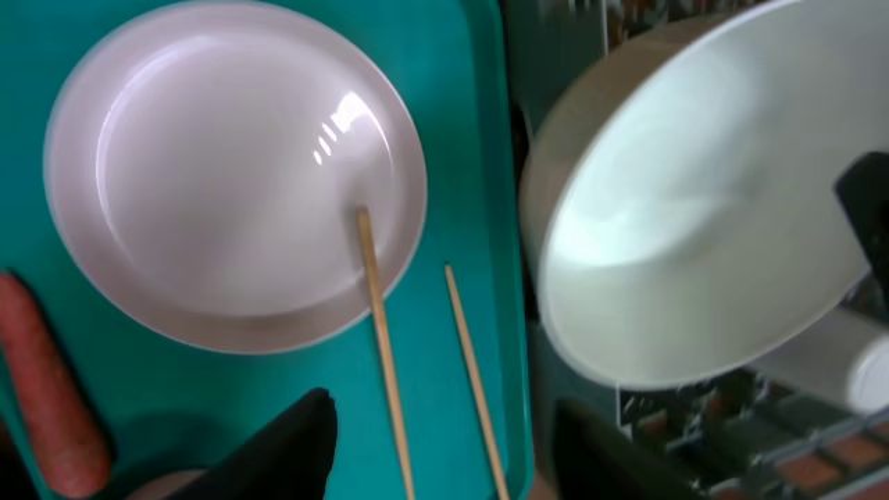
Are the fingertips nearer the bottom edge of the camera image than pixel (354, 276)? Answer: yes
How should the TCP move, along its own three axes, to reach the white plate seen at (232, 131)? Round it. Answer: 12cm left, 2cm up, 18cm forward
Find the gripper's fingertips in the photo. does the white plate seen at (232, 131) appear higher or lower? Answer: higher
